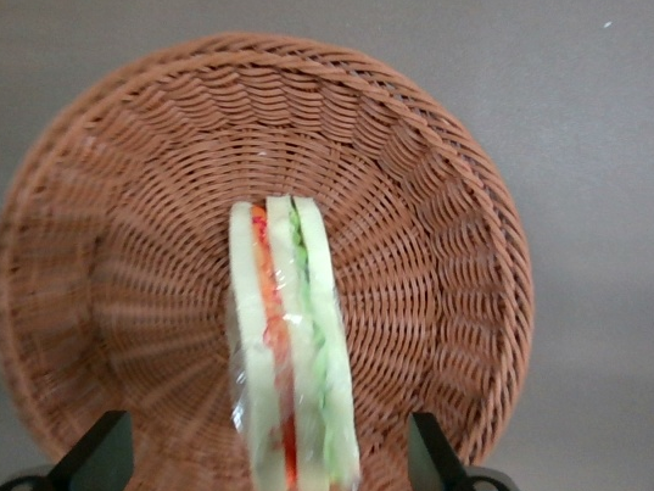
Q: How far should I advance the hand so its fingertips are level with the sandwich @ column 290, row 356?
A: 4.7 cm
Q: In the wrist view, how should the gripper be shifted to sit in line with the sandwich @ column 290, row 356?
A: 0.4 cm to the right and 0.6 cm up
